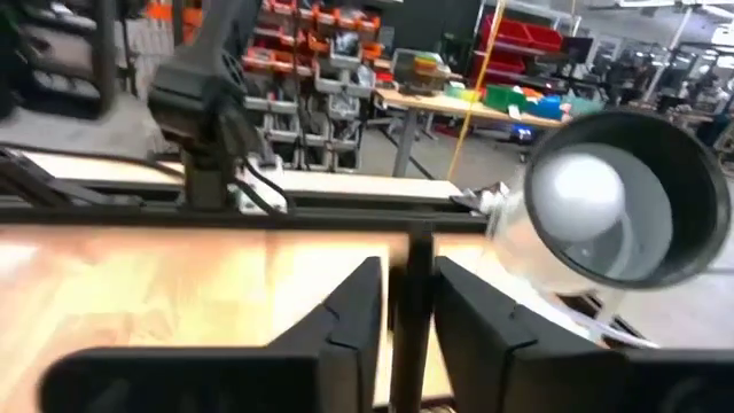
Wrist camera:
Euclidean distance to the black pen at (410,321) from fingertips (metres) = 0.018
